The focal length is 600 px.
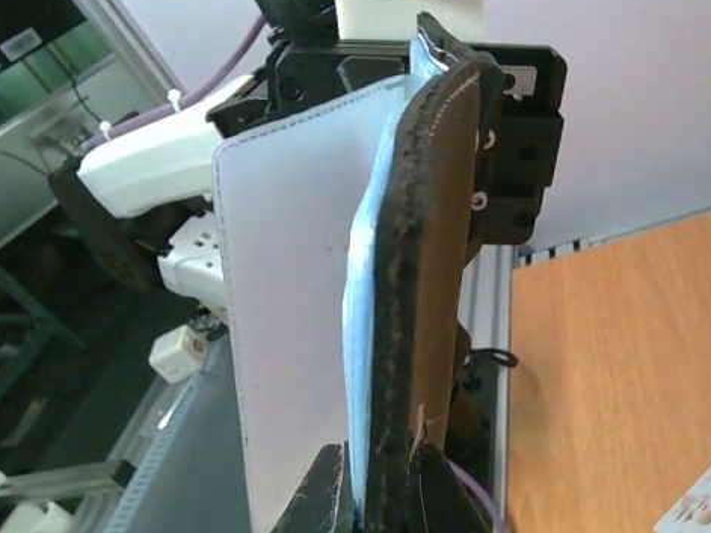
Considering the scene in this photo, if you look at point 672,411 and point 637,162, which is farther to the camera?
point 637,162

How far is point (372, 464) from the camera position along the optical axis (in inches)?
3.01

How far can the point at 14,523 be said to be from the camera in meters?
0.838

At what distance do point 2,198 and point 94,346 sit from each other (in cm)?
295.1

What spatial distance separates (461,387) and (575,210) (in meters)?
0.307

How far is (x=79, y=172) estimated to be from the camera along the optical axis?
0.447 meters

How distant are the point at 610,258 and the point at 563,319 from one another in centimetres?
9.1

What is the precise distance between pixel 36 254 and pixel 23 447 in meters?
1.321

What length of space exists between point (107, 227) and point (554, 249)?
50.3cm

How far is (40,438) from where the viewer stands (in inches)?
118.46

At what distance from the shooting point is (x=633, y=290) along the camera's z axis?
0.568 m

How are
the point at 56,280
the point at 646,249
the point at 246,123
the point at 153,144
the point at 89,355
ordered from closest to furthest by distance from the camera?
the point at 246,123 → the point at 153,144 → the point at 646,249 → the point at 89,355 → the point at 56,280

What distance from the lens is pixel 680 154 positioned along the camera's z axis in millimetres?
636

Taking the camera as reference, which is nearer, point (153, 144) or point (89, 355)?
point (153, 144)

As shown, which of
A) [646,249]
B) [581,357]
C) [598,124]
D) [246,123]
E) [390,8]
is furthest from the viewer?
[598,124]

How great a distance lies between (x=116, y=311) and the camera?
3.726 m

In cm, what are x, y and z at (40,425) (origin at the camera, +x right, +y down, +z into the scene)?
(-163.3, 82.1, 311.3)

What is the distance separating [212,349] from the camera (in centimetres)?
91.5

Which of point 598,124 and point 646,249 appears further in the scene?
point 598,124

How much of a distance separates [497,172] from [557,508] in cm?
33.9

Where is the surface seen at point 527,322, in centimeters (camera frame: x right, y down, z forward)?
(18.0, 5.8, 61.3)

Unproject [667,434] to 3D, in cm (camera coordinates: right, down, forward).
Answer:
(23.8, 12.7, 44.1)

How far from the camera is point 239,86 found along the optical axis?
1.188 ft
